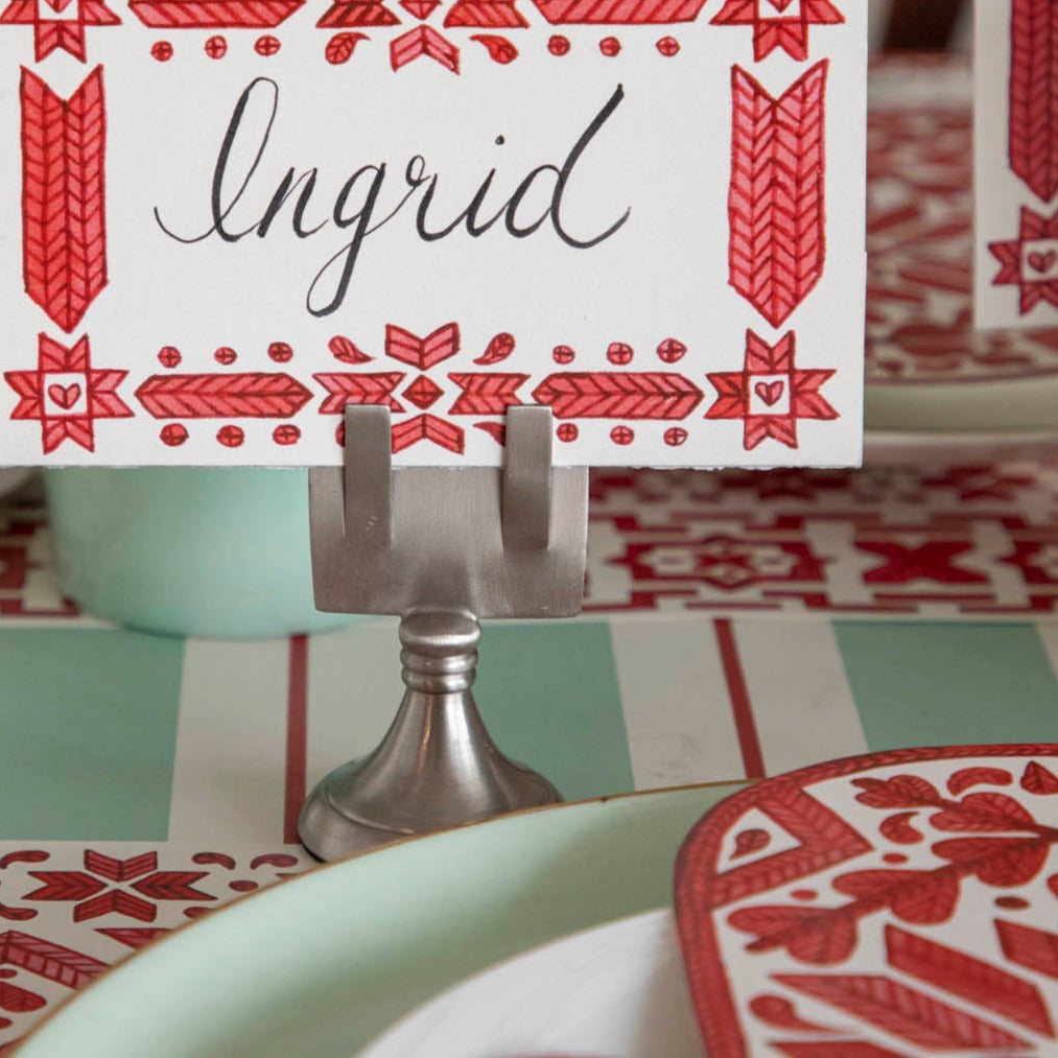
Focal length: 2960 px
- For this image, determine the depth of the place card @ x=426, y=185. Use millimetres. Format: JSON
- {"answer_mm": 299}
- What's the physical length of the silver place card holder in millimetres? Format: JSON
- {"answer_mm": 46}
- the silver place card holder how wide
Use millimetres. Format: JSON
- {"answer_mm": 28}
